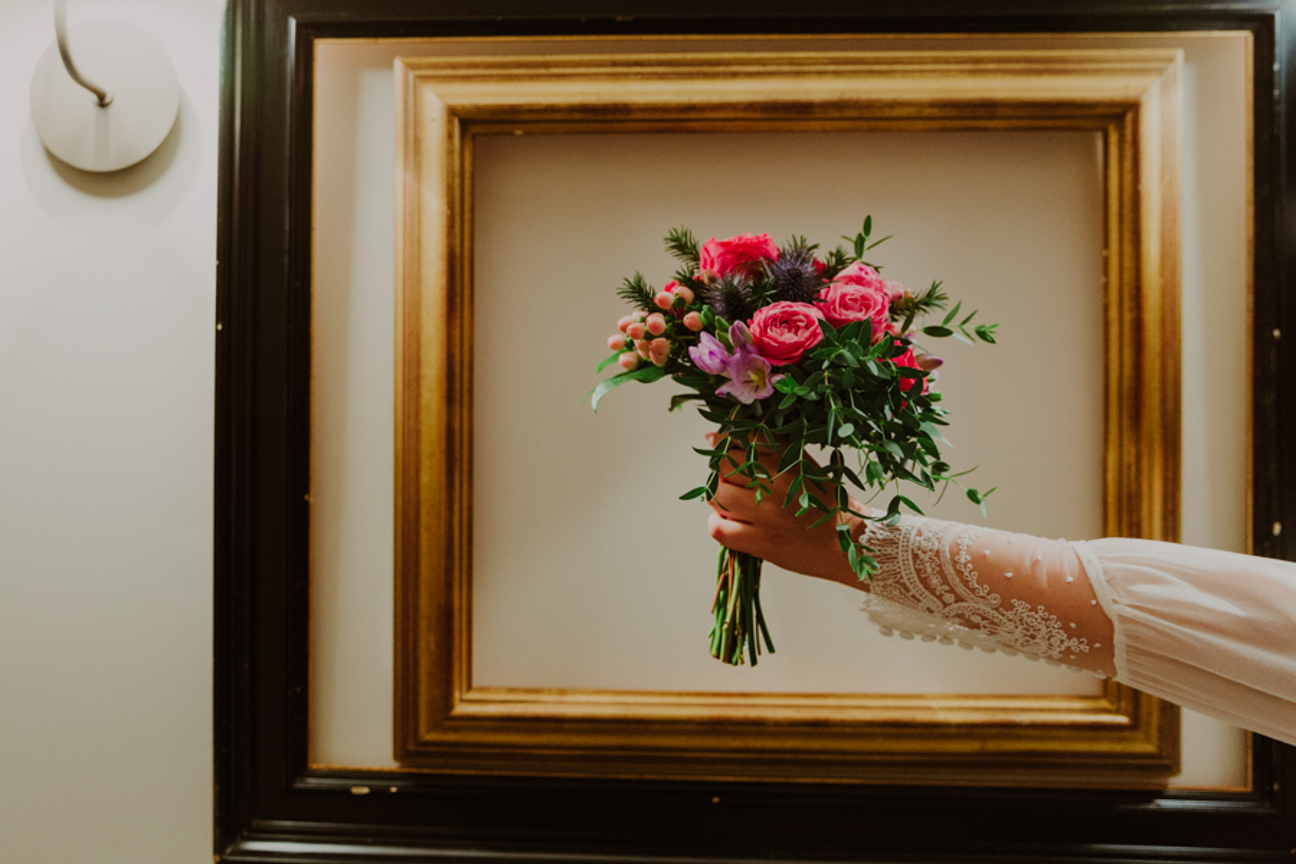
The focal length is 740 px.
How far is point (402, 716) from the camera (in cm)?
66.7
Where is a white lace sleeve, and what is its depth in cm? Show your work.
Position in the image: (988, 592)
Opposite edges: (861, 537), (1109, 630)
Apparent size = √((1109 − 861)² + (630 − 537)²) = 265 px
Physical size ≈ 17.7 cm
Distance from the camera = focal length × physical size / apparent size = 740 × 17.7 / 265 = 49.4 cm
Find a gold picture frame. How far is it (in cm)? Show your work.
Position in the image: (769, 723)
Opposite edges: (395, 706), (1178, 95)
Apparent size = √((1178 − 395)² + (706 − 95)²) = 993 px
Physical size ≈ 89.6 cm
Distance from the camera = focal length × physical size / apparent size = 740 × 89.6 / 993 = 66.8 cm
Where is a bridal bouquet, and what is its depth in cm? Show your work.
Position in the image: (795, 386)
Opposite edges: (739, 235), (860, 576)
Apparent size = √((860 − 739)² + (576 − 235)²) = 362 px
Physical size ≈ 23.8 cm
Distance from the camera = focal length × physical size / apparent size = 740 × 23.8 / 362 = 48.7 cm
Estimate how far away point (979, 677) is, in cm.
68.0
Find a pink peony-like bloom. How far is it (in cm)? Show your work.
Position in the image: (786, 331)
Opposite edges: (755, 342), (822, 316)
Apparent size = √((822 − 755)² + (342 − 316)²) = 72 px
Physical size ≈ 4.6 cm
Distance from the camera = focal length × physical size / apparent size = 740 × 4.6 / 72 = 47.3 cm
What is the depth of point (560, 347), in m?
0.69
